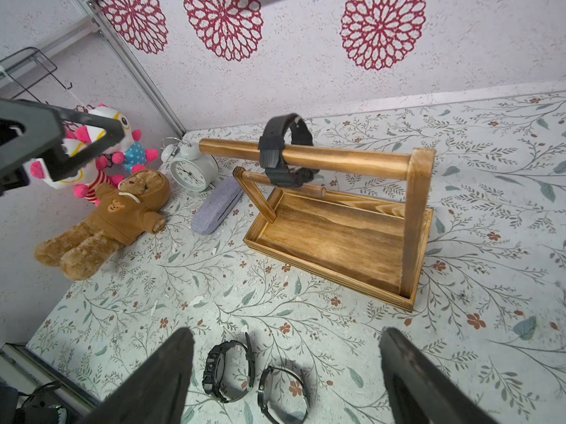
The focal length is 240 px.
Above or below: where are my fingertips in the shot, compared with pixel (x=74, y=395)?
above

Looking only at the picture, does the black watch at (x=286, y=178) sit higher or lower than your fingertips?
higher

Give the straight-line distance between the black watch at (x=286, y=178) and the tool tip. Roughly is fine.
163mm

